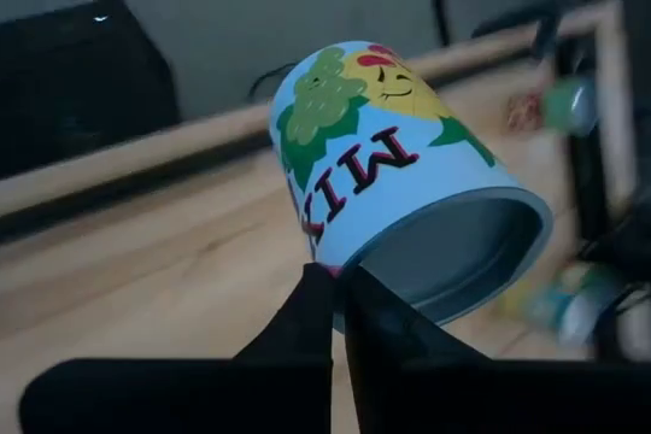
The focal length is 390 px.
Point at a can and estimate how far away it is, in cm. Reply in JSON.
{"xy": [416, 210], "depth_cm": 9.1}
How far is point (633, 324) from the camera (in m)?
0.707
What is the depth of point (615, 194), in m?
0.648
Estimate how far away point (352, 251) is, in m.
0.096
